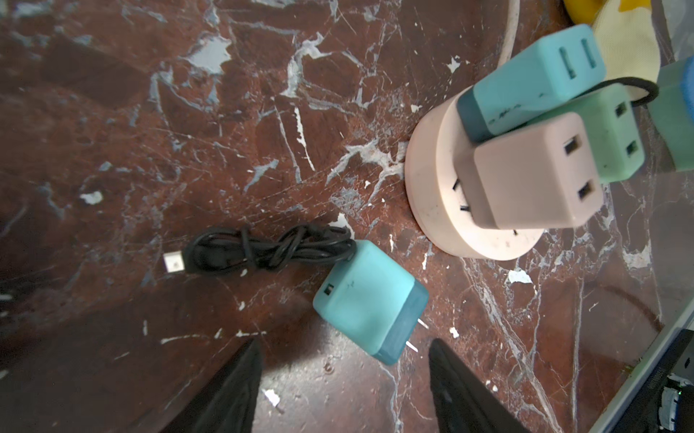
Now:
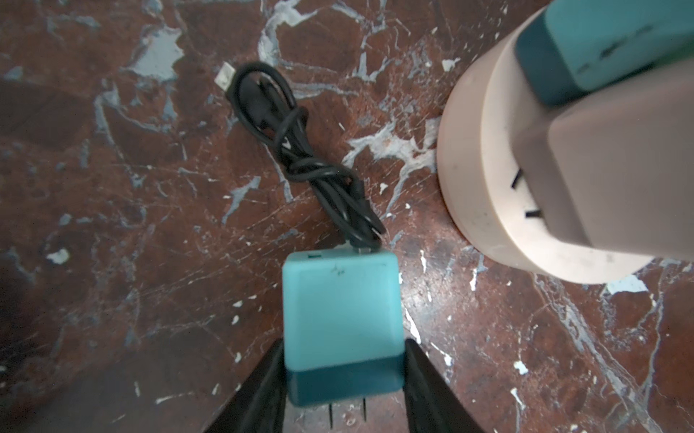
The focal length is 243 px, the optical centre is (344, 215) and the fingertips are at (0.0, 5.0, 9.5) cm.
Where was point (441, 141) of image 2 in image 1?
[408, 158]
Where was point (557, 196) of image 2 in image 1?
[478, 196]
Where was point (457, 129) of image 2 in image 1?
[419, 151]
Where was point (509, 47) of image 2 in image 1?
[453, 104]
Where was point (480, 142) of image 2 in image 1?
[435, 160]
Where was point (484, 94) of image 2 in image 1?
[438, 130]
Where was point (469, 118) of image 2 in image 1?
[427, 145]
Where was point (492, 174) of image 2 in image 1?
[441, 179]
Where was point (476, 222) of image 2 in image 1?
[430, 213]
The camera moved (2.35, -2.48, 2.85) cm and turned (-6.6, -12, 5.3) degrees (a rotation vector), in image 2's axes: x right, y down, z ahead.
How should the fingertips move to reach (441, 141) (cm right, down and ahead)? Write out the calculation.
In image 1: (408, 158)
Lens distortion: small
Corrected for the turn = (408, 158) rotated by (6.6, 12, -5.3) degrees = (462, 112)
Disparity in y = 112 - 141 = -29 px
Pixels from centre = 112 - 215 = -103 px
Depth = (focal length · move down - pixels from centre · move ahead) / disparity = (243 · (-2.48) - (-103) · 2.85) / (-29) = (-602.64 - (-293.55)) / (-29) = -309.09 / (-29) = 10.7 cm
Right of the camera ≈ 4.3 cm
Down from the camera ≈ -3.1 cm
Offset = (right, down, depth) - fingertips = (4.3, -3.1, 10.7) - (0.0, 5.0, 9.5) = (4.3, -8.1, 1.2) cm
Would closing now pinch that exact spot? no
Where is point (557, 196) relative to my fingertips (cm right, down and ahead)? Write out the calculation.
In image 1: (478, 196)
Lens distortion: small
Corrected for the turn = (478, 196) rotated by (6.6, 12, -5.3) degrees = (554, 145)
Disparity in y = 145 - 196 = -51 px
Pixels from centre = 145 - 215 = -70 px
Depth = (focal length · move down - pixels from centre · move ahead) / disparity = (243 · (-2.48) - (-70) · 2.85) / (-51) = (-602.64 - (-199.5)) / (-51) = -403.14 / (-51) = 7.9 cm
Right of the camera = (x - centre x) · depth / focal length = (557 - 344) · 7.9 / 243 = 6.9 cm
Down from the camera = (y - centre y) · depth / focal length = (196 - 215) · 7.9 / 243 = -0.6 cm
Offset = (right, down, depth) - fingertips = (6.9, -0.6, 7.9) - (0.0, 5.0, 9.5) = (6.9, -5.6, -1.6) cm
Would closing now pinch that exact spot? no
